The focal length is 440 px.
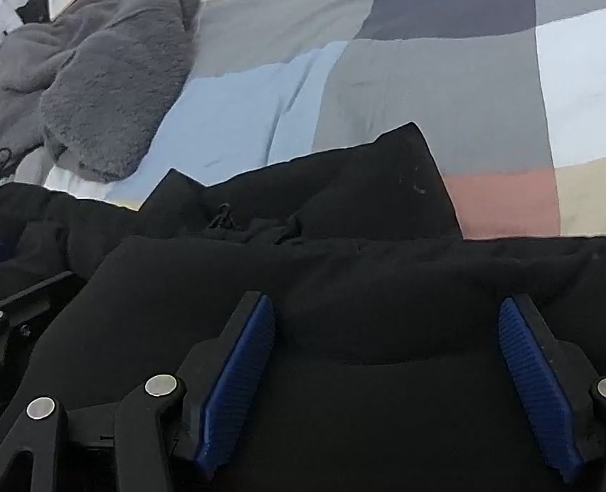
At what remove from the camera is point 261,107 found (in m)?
0.402

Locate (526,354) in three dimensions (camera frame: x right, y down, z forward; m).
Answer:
(0.052, 0.027, 0.092)

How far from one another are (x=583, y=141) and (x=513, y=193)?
0.069 meters

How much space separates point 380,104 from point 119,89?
0.298 metres

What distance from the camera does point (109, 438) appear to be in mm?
74

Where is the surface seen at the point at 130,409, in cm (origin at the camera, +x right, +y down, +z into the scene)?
(-3.4, 3.2, 7.7)

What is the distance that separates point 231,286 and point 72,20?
0.770 meters

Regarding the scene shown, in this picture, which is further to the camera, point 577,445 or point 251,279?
point 251,279

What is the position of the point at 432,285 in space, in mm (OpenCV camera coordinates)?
(37, 12, 122)

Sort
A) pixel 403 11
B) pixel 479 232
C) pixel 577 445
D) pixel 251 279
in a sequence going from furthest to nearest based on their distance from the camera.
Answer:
pixel 403 11
pixel 479 232
pixel 251 279
pixel 577 445

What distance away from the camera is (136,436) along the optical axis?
70 millimetres

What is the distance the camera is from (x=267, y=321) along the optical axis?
0.404ft

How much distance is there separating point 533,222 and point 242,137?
26.1 cm

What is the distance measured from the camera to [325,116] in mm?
358

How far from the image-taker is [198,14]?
1.730 feet

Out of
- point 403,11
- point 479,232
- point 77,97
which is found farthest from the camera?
point 77,97

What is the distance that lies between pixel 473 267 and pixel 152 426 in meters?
0.095

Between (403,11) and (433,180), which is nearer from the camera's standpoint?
(433,180)

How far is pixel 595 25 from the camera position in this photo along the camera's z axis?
11.19 inches

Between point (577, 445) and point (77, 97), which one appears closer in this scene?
point (577, 445)

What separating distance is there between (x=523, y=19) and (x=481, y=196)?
0.208 metres

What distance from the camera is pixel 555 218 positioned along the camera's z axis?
0.790ft

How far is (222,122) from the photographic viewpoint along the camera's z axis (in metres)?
0.416
